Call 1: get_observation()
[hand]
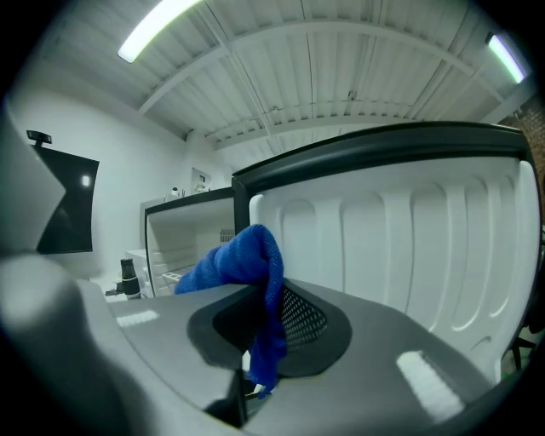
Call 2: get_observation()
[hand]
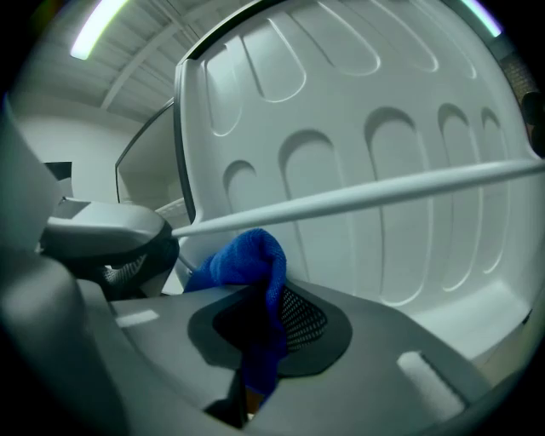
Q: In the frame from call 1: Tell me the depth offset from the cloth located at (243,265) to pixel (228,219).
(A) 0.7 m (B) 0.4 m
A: (B) 0.4 m
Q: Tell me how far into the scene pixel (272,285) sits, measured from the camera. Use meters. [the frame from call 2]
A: 0.1 m
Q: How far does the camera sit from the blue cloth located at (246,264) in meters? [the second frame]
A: 0.1 m
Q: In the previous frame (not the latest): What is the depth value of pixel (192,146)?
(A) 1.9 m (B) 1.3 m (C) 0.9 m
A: (A) 1.9 m
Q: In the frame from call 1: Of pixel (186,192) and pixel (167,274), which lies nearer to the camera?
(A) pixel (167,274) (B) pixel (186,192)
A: (A) pixel (167,274)
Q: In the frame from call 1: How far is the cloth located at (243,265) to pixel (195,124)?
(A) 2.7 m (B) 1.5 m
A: (A) 2.7 m
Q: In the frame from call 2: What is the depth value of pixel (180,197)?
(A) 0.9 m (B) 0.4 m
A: (B) 0.4 m
